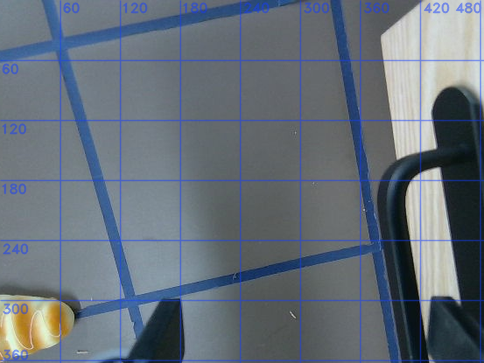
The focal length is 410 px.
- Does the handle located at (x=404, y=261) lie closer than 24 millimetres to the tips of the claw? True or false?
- False.
